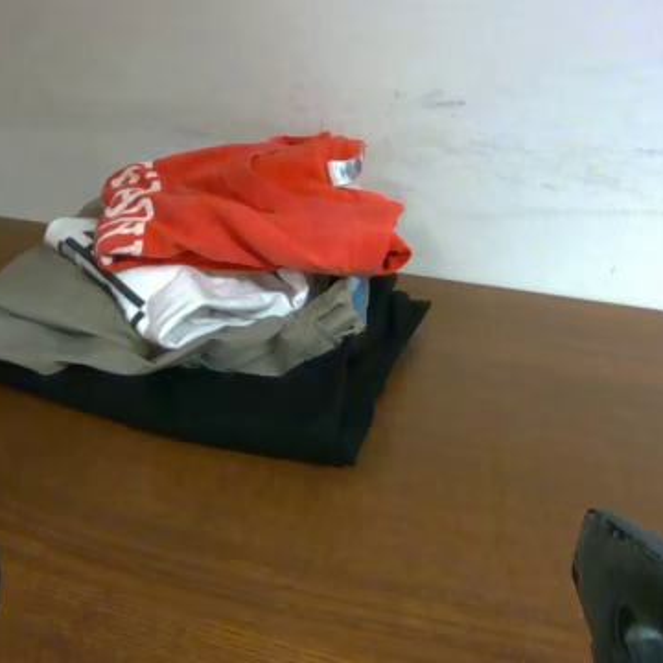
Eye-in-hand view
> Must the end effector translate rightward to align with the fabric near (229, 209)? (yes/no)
no
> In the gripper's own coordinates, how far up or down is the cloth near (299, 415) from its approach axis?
You'd move 0.13 meters down.
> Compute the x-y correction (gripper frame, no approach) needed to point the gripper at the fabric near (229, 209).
You'd move 0.04 meters left and 0.03 meters down.
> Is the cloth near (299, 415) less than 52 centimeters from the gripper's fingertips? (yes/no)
yes
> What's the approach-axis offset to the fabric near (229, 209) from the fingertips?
0.33 meters from the fingertips.
